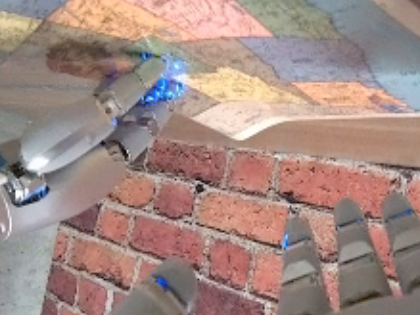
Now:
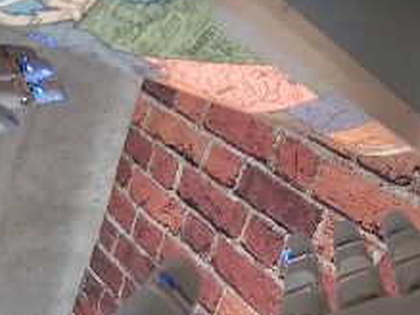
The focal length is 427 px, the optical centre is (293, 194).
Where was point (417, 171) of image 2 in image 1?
hidden
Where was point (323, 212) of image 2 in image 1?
[264, 305]
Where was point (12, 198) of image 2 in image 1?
out of view
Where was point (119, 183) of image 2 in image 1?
out of view
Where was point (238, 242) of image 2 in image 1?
out of view
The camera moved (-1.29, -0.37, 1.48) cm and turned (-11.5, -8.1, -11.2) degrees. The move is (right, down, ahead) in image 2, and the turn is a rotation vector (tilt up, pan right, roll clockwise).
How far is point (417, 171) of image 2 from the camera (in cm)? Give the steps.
In image 1: hidden, so can't triangulate
Depth: about 56.2 cm
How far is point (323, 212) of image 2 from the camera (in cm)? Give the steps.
In image 1: (264, 305)
Lens distortion: small, but non-square pixels can throw off triangulation
Depth: about 63.7 cm
